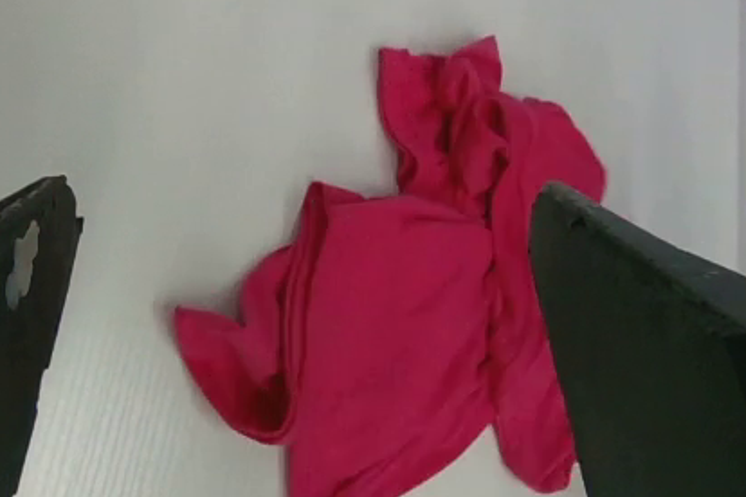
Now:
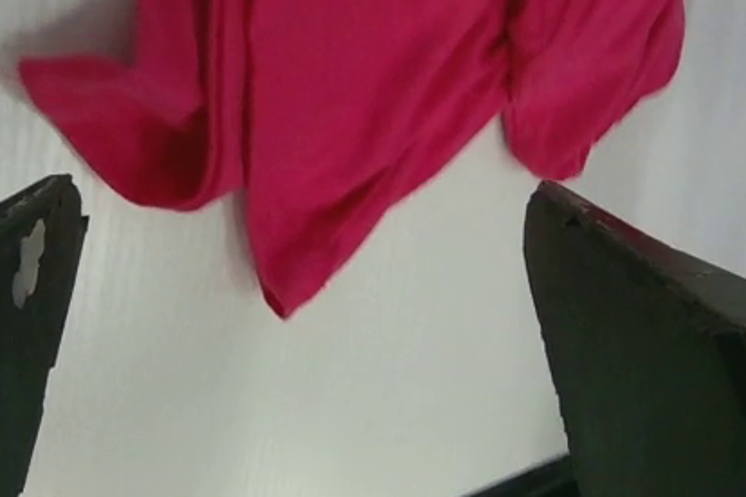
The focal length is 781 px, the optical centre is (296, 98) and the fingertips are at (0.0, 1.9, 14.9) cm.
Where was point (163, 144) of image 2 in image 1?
[253, 392]
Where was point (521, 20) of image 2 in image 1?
[496, 337]
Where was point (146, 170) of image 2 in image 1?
[241, 406]
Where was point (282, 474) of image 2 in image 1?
out of view
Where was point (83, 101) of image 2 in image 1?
[208, 342]
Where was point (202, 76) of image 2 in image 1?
[280, 351]
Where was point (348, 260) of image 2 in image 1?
out of view
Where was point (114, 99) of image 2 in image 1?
[227, 346]
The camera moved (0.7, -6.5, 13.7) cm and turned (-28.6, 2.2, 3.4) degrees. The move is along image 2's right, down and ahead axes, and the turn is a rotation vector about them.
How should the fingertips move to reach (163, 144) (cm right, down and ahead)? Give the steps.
Match in image 1: (253, 392)
Lens distortion: small
Corrected for the turn = (253, 392) rotated by (28.6, -2.2, -3.4) degrees = (231, -8)
Shift in y = -8 - 144 = -152 px
Pixels from centre = -8 - 98 = -106 px
Depth = (focal length · move down - pixels from centre · move ahead) / shift = (781 · (-6.5) - (-106) · 13.7) / (-152) = (-5076.5 - (-1452.2)) / (-152) = -3624.3 / (-152) = 23.8 cm
Right of the camera = (x - centre x) · depth / focal length = (163 - 296) · 23.8 / 781 = -4.1 cm
Down from the camera = (y - centre y) · depth / focal length = (144 - 98) · 23.8 / 781 = 1.4 cm
From the fingertips = (right, down, depth) - fingertips = (-4.1, 1.4, 23.8) - (0.0, 1.9, 14.9) = (-4.1, -0.5, 8.9) cm
Would the fingertips close on that exact spot? no
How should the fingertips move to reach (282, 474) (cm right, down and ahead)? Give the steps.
Match in image 1: out of view, so can't triangulate
Estimated depth ≈ 32.8 cm
Right of the camera = (x - centre x) · depth / focal length = (282 - 296) · 32.8 / 781 = -0.6 cm
Down from the camera = (y - centre y) · depth / focal length = (474 - 98) · 32.8 / 781 = 15.8 cm
From the fingertips = (right, down, depth) - fingertips = (-0.6, 15.8, 32.8) - (0.0, 1.9, 14.9) = (-0.6, 13.9, 17.9) cm
Would the fingertips close on that exact spot? no
